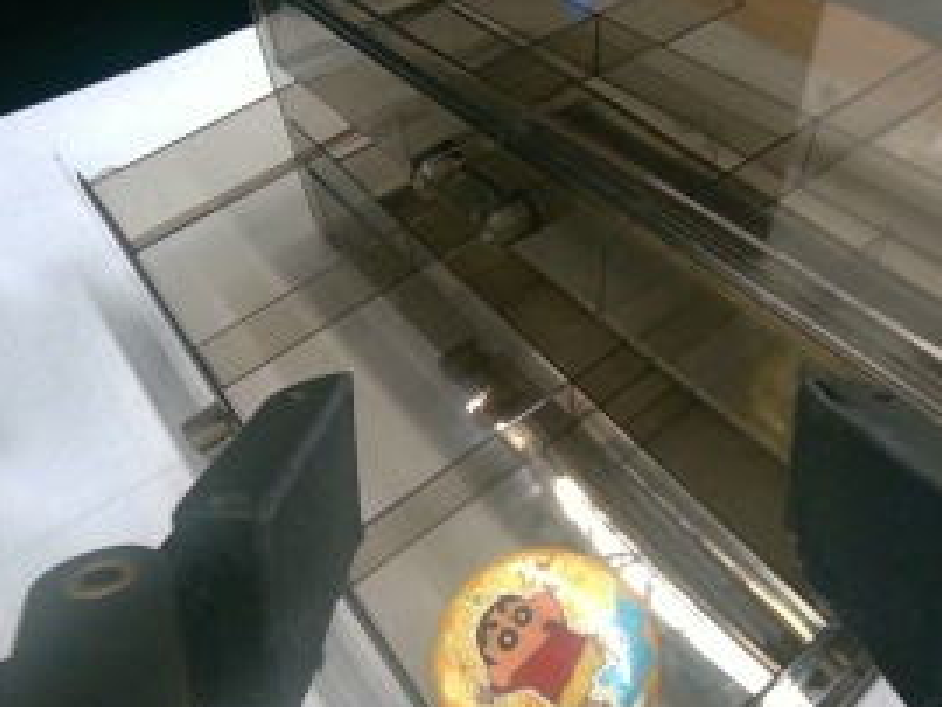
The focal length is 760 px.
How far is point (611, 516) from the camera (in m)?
0.209
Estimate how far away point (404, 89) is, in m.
0.174
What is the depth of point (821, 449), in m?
0.089
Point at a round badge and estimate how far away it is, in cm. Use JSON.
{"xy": [548, 642], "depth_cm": 14.6}
